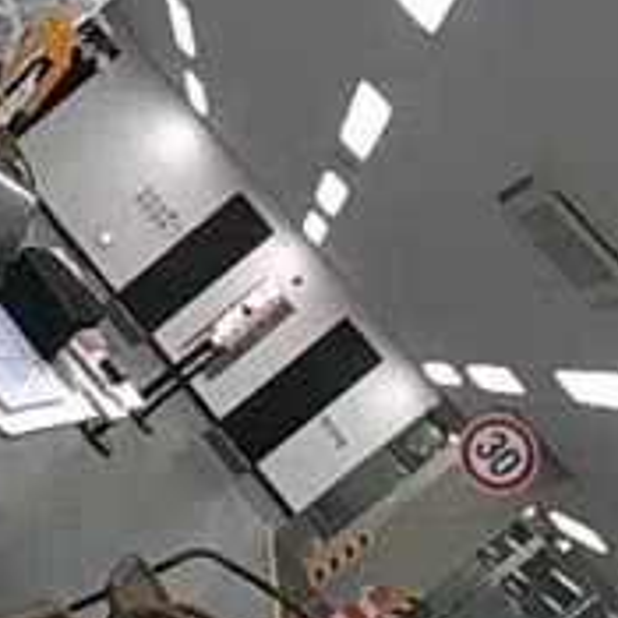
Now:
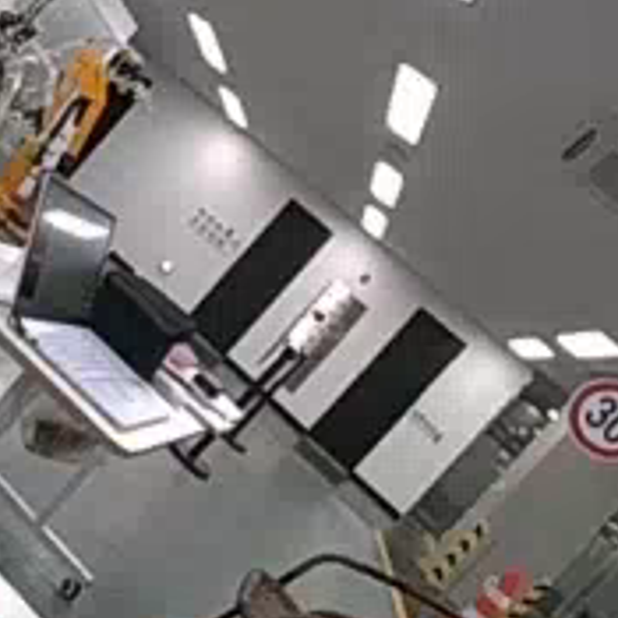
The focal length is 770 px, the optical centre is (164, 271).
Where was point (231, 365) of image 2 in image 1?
[154, 345]
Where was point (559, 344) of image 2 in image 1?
[468, 373]
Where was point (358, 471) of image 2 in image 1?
[261, 466]
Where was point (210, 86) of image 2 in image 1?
[177, 68]
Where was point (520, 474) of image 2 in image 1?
[412, 491]
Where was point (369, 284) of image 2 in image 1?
[300, 286]
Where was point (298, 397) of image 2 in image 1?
[214, 386]
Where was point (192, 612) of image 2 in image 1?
[68, 586]
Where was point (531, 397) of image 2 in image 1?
[435, 419]
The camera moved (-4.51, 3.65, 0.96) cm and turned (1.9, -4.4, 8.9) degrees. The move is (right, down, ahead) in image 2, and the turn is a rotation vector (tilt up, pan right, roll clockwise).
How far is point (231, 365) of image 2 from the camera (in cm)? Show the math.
In image 1: (154, 345)
Lens distortion: small
Without the rotation = (154, 345) rotated by (-1.9, 4.4, -8.9) degrees = (227, 367)
Parallax in x = 227 − 231 = -4 px, too small to triangulate
Estimated depth ≈ 839.0 cm
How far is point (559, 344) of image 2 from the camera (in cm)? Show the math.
In image 1: (468, 373)
Lens distortion: small
Without the rotation = (468, 373) rotated by (-1.9, 4.4, -8.9) degrees = (555, 348)
Parallax in x = 555 − 559 = -4 px, too small to triangulate
Estimated depth ≈ 737.0 cm
